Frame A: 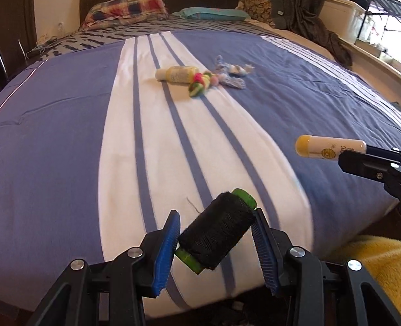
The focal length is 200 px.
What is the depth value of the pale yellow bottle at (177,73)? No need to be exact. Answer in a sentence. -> In this image, the depth of the pale yellow bottle at (177,73) is roughly 32 centimeters.
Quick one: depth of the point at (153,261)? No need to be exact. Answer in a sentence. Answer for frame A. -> The distance between the camera and the point at (153,261) comes out to 7 centimeters.
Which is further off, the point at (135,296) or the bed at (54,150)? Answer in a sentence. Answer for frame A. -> Given the point at (135,296) and the bed at (54,150), the farther one from the lens is the bed at (54,150).
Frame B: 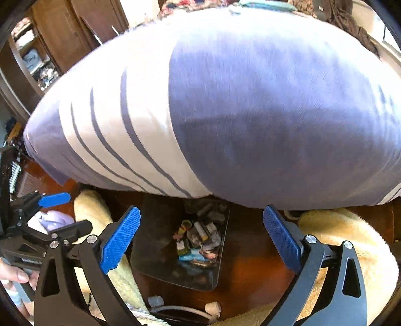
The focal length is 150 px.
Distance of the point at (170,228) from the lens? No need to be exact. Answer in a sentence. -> The camera is separated from the point at (170,228) by 48 centimeters.
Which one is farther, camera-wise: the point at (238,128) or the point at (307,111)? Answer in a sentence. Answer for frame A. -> Of the point at (238,128) and the point at (307,111), the one with the larger depth is the point at (307,111).
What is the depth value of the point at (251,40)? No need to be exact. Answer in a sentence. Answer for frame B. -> The estimated depth of the point at (251,40) from the camera is 9 centimeters.
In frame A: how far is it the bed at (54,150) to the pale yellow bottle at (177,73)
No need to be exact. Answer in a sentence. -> distance from the bed at (54,150) to the pale yellow bottle at (177,73) is roughly 23 centimeters
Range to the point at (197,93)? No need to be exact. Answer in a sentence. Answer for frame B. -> From the look of it, the point at (197,93) is 11 centimeters from the camera.
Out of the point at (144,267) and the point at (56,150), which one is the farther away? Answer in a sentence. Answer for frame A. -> Of the point at (144,267) and the point at (56,150), the more remote from the camera is the point at (56,150).
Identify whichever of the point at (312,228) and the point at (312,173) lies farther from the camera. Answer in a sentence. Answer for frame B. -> Seen from the camera, of the point at (312,228) and the point at (312,173) the further one is the point at (312,228).
